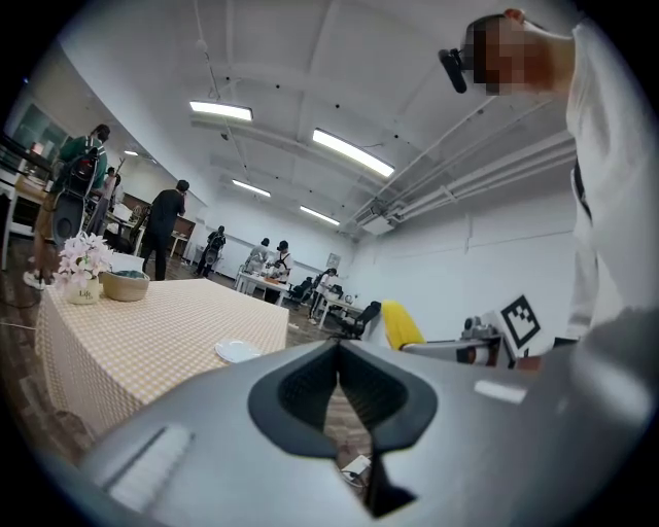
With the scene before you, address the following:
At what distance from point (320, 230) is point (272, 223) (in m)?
1.786

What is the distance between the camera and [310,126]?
7.646 ft

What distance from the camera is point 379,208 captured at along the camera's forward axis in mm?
3532

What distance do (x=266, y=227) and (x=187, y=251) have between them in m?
3.088

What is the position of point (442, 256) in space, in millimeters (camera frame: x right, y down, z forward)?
(1792, -101, 2242)

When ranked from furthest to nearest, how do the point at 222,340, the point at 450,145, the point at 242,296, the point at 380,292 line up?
the point at 380,292, the point at 450,145, the point at 242,296, the point at 222,340

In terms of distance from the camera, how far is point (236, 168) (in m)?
3.925

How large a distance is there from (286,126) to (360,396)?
12.351 feet

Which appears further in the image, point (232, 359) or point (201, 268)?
point (201, 268)

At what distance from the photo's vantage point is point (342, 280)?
5.840m

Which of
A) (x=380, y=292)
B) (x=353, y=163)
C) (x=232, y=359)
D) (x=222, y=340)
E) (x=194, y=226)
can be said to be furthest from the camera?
(x=194, y=226)

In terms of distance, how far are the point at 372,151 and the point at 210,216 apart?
565.6 centimetres

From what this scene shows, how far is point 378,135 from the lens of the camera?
215.4 centimetres

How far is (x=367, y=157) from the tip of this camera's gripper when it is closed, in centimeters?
235.8

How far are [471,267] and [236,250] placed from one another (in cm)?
624.9

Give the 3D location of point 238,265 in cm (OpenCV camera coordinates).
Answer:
(-332.6, 7.5, 498.0)

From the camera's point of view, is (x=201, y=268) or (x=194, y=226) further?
(x=194, y=226)

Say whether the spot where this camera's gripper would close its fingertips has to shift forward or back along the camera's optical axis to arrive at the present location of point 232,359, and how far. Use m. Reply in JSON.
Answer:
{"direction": "forward", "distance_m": 0.268}

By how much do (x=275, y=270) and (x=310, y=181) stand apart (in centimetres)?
261.4

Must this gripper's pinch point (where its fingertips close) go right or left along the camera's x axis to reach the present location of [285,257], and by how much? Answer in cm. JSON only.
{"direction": "left", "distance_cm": 98.8}

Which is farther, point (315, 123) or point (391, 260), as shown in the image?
point (391, 260)

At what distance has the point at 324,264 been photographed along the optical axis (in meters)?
5.677

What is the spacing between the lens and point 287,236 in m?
5.410

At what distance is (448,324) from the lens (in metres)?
1.722

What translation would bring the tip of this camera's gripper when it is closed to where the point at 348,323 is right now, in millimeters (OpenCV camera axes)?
(304, 1161, 2854)

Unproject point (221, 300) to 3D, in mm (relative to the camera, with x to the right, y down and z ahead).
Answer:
(-716, 240, 865)

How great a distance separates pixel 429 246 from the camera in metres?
2.581
